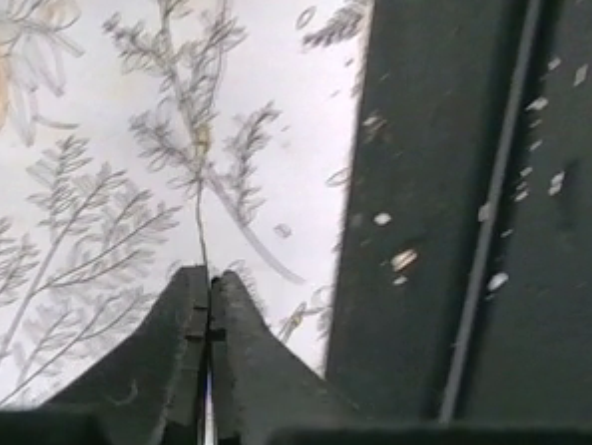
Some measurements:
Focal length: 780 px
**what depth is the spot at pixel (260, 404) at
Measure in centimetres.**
8.3

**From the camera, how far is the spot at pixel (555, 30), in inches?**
7.6

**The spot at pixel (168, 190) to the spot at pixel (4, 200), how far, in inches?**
1.9

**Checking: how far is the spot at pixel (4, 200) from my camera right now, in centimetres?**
21.3

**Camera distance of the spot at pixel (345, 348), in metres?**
0.232

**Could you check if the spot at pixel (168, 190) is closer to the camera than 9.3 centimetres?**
No.

